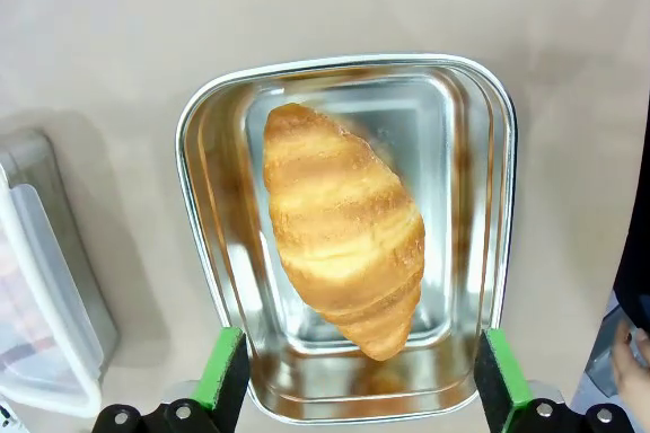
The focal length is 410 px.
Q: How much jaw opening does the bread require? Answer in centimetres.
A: Close to 6.7cm.
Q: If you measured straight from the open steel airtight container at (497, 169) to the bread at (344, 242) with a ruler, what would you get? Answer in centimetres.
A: 6.9cm
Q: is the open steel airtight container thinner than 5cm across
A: no
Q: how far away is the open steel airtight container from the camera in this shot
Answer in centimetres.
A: The camera is 15.7cm from the open steel airtight container.
